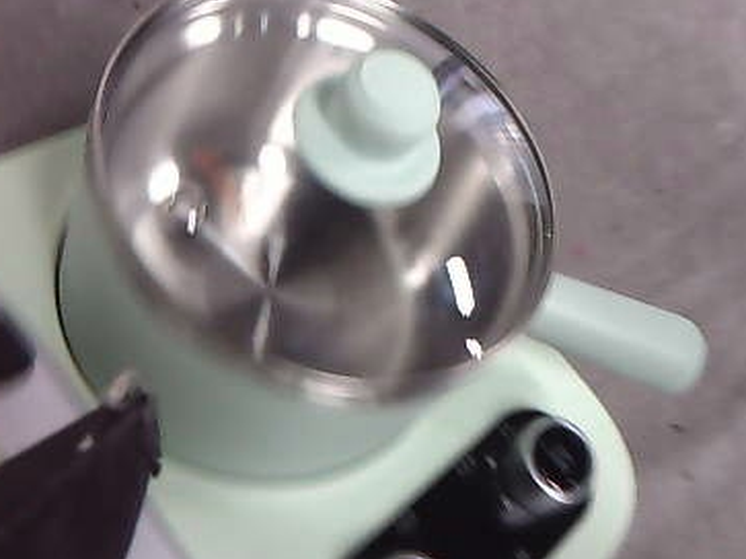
Is the target, the lid, left or right of where the fingers are?
Answer: left
How much more must the gripper move forward for its fingers to be level with the lid (inches)?
Answer: roughly 6.4 inches
